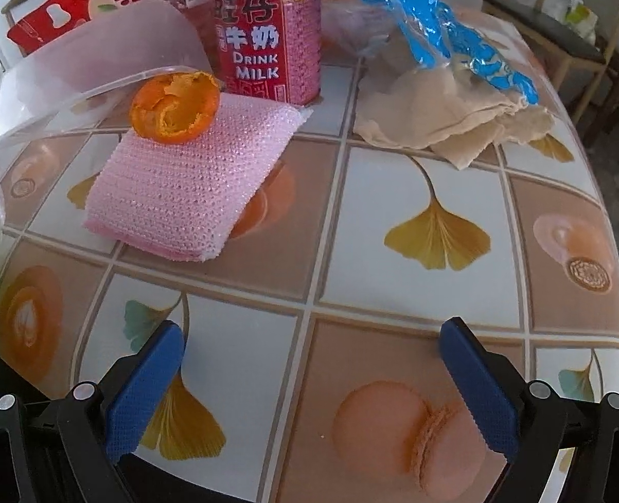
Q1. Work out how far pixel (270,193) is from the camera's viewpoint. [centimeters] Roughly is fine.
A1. 16

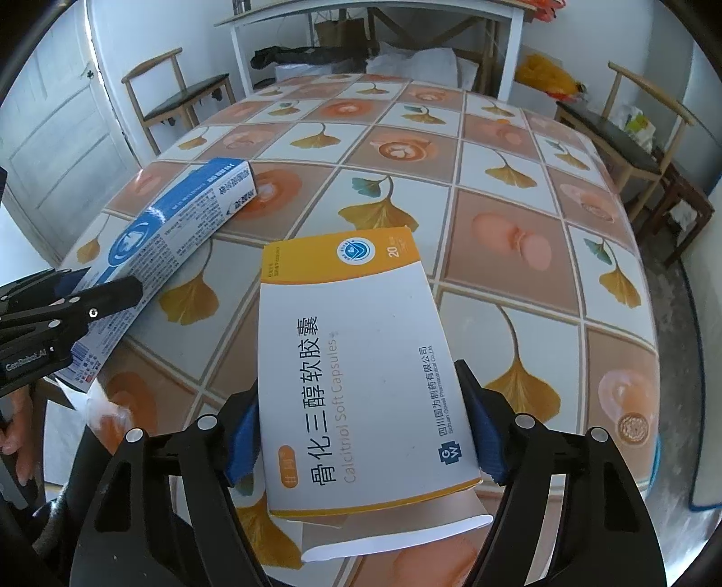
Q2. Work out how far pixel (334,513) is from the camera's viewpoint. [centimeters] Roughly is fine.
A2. 6

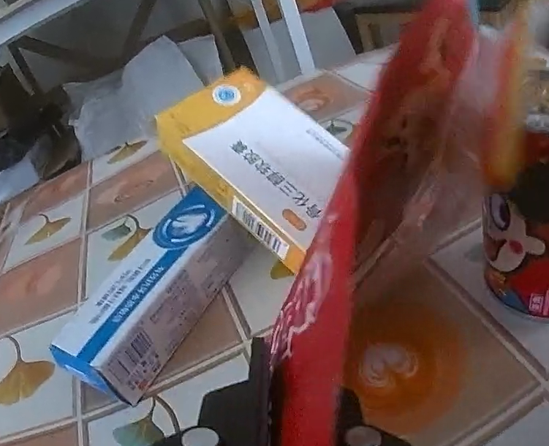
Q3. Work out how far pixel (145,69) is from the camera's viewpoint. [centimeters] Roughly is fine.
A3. 126

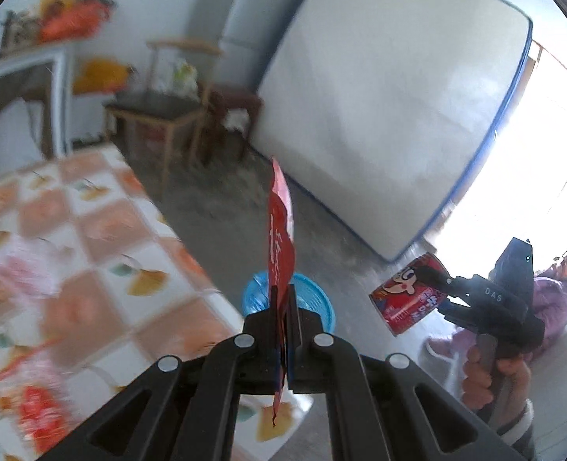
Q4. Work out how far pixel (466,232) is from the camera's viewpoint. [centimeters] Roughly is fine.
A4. 171

